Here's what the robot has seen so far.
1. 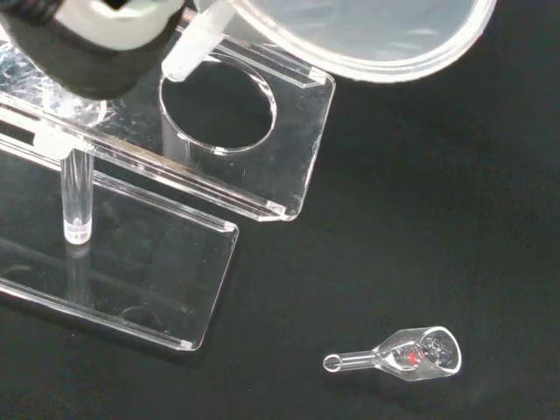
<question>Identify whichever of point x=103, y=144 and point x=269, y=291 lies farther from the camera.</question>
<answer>point x=269, y=291</answer>
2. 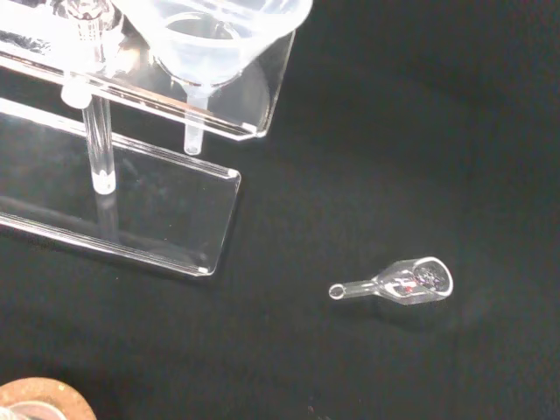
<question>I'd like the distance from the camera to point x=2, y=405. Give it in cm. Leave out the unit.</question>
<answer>29.9</answer>
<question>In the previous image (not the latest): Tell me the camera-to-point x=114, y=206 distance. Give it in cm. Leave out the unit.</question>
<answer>37.4</answer>
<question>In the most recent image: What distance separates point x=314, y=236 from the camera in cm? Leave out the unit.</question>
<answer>43.6</answer>
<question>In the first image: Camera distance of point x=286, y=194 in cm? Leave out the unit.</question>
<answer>20.7</answer>
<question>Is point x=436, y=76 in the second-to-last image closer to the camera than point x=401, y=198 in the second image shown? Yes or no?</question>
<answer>no</answer>
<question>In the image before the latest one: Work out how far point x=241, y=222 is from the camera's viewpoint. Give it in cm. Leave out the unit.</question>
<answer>40.1</answer>
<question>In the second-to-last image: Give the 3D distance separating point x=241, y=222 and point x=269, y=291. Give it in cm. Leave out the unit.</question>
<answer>5.7</answer>
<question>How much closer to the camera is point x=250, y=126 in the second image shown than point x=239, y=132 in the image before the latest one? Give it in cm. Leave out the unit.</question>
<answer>19.5</answer>
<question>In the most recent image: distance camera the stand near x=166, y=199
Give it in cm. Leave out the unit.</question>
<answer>41.6</answer>
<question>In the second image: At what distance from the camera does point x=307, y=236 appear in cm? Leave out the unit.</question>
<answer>43.5</answer>
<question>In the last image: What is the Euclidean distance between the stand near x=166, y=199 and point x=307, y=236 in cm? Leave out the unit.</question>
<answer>11.6</answer>
